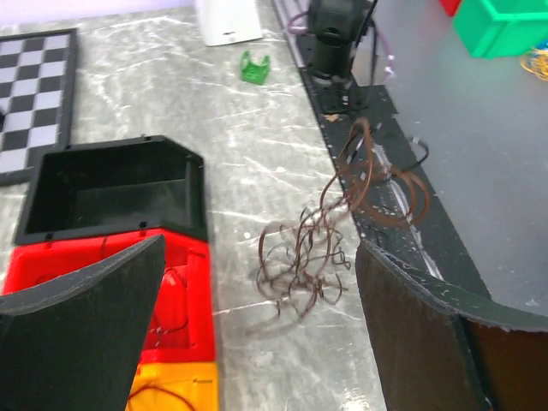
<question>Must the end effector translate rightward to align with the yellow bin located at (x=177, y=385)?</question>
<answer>No.</answer>
